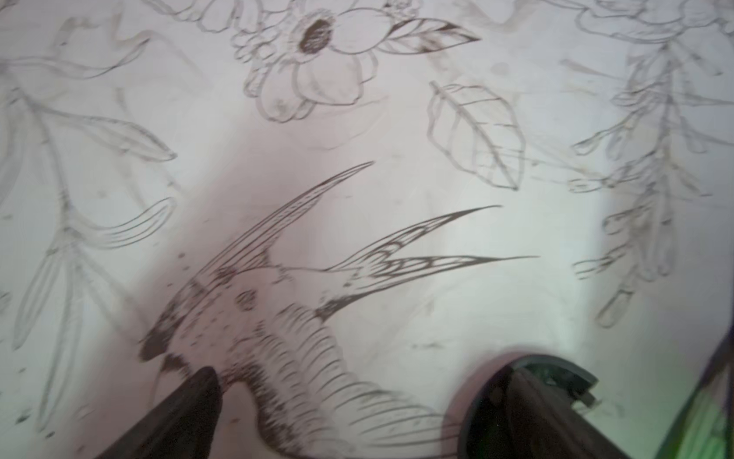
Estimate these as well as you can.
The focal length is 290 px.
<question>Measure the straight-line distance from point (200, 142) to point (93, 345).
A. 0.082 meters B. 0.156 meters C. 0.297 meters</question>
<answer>A</answer>
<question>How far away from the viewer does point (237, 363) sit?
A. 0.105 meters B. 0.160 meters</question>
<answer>A</answer>
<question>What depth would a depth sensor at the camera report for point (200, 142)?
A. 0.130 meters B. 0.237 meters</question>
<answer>A</answer>
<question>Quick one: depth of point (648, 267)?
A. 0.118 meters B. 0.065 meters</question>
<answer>A</answer>
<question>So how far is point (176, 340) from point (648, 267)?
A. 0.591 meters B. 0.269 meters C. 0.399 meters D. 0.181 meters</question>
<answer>D</answer>
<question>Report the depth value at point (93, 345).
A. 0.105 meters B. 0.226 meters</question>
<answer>A</answer>
